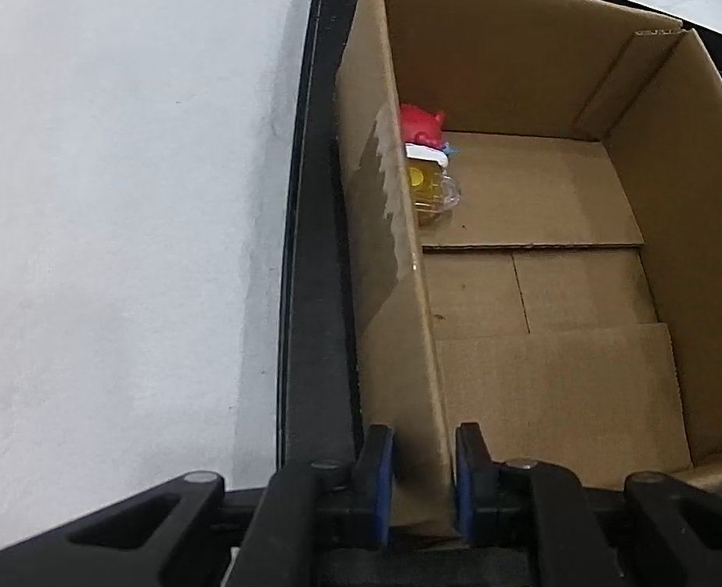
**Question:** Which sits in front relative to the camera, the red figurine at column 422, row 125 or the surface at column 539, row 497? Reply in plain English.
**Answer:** Checking the red figurine at column 422, row 125 against the surface at column 539, row 497, the one with less depth is the surface at column 539, row 497.

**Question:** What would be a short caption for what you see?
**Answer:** Gripper at the edge of an open cardboard box

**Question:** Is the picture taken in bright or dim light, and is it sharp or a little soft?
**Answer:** Fairly dim and a little soft

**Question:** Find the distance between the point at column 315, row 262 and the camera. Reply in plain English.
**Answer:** The camera's distance to the point at column 315, row 262 comes out to 26.1 cm.

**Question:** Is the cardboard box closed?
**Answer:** No

